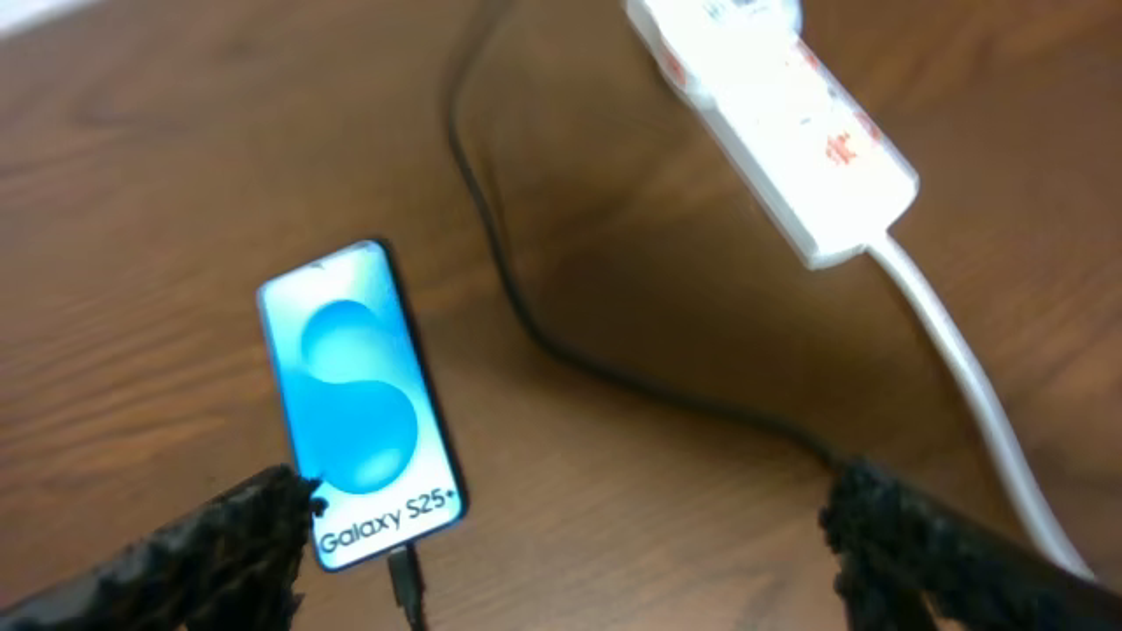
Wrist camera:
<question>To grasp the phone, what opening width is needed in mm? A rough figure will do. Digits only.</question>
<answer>76</answer>
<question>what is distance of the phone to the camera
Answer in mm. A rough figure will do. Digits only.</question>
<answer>278</answer>
